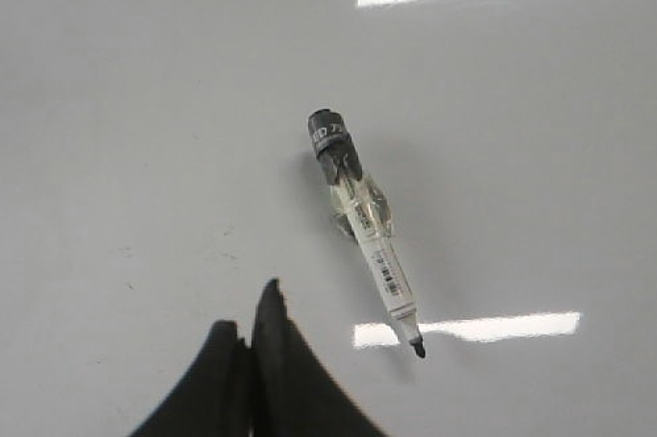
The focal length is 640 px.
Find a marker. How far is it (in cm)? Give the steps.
Location: (366, 229)
Edges: (328, 109), (405, 340)
Size in the image = √((405 − 328)² + (340 − 109)²) = 243 px
Real size ≈ 12.7 cm
Distance from the camera = focal length × real size ÷ size in the image = 640 × 12.7 ÷ 243 = 33.4 cm
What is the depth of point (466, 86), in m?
0.370
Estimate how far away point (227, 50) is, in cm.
38.8
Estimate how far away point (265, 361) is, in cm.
11.2
